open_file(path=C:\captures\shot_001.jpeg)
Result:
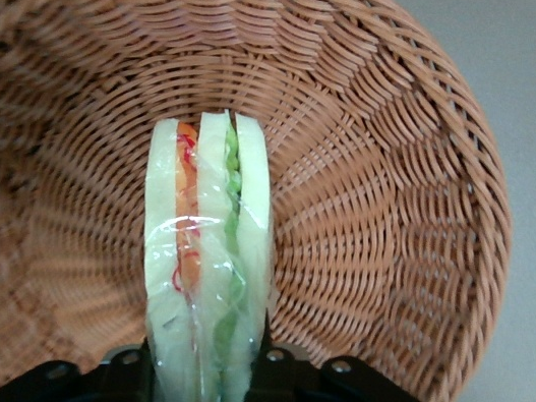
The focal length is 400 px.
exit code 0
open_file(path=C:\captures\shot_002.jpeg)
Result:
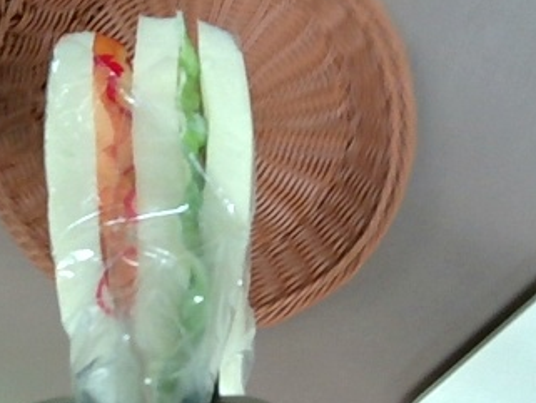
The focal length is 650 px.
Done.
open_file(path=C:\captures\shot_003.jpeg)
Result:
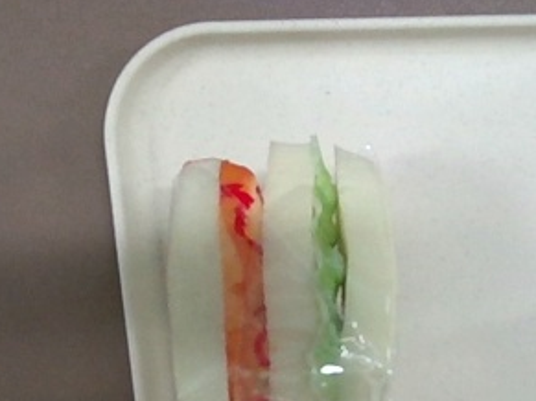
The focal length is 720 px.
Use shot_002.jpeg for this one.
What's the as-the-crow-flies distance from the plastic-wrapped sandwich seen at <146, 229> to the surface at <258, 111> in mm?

332 millimetres.

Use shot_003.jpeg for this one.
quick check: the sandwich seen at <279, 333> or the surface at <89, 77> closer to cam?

The sandwich seen at <279, 333>.

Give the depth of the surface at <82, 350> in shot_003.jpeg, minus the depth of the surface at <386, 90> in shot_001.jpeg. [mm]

69 millimetres.

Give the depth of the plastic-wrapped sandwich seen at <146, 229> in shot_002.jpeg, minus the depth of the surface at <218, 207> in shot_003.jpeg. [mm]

-31 millimetres.

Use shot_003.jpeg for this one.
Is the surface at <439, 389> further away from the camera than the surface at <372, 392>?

Yes.

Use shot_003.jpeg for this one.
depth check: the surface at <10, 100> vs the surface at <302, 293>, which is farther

The surface at <10, 100>.

